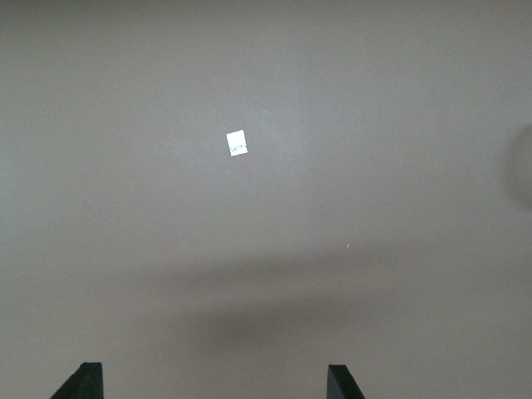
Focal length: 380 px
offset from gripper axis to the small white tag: 0.00 m to the right, then 0.15 m up
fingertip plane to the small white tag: 0.37 m
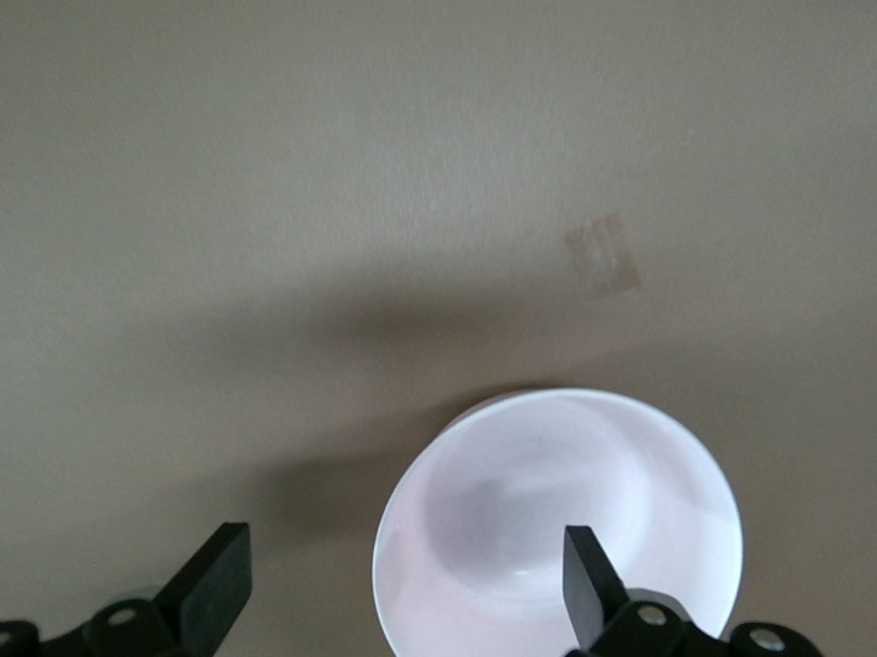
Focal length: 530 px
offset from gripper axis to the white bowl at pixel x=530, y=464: 0.04 m to the right, then 0.01 m up
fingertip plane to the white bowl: 0.05 m
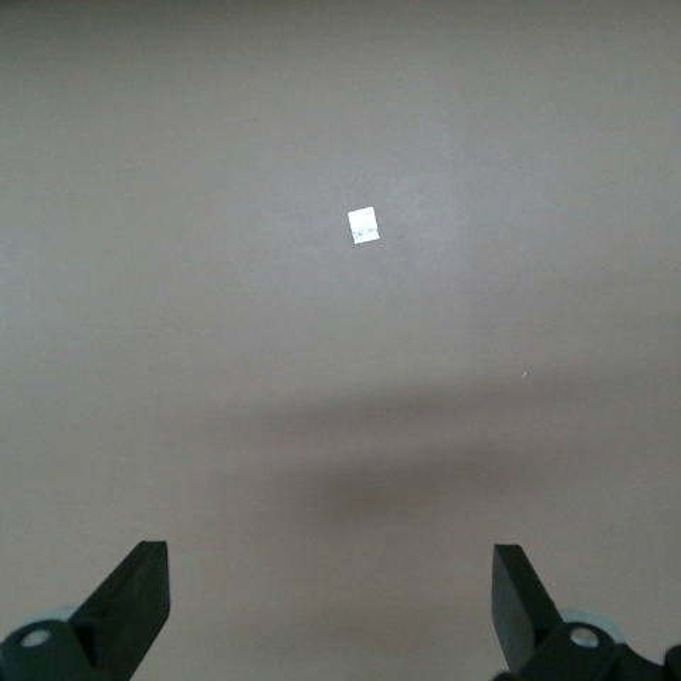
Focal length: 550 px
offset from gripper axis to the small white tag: 0.01 m to the right, then 0.14 m up
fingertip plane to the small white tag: 0.37 m
